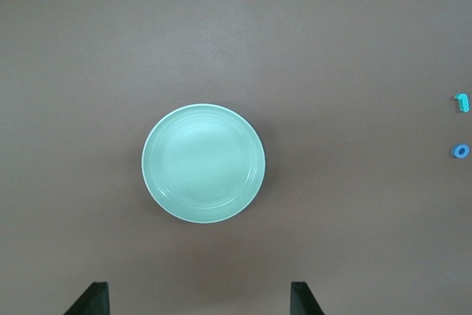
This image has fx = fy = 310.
**Question:** Is it an upward or downward move in the gripper's image to point at the green plate at <203, 157>?
**Answer:** Nudge it up.

**Question:** Along the gripper's axis, how far is the green plate at <203, 157> ahead of the jaws?
**Answer:** Approx. 35.6 cm.

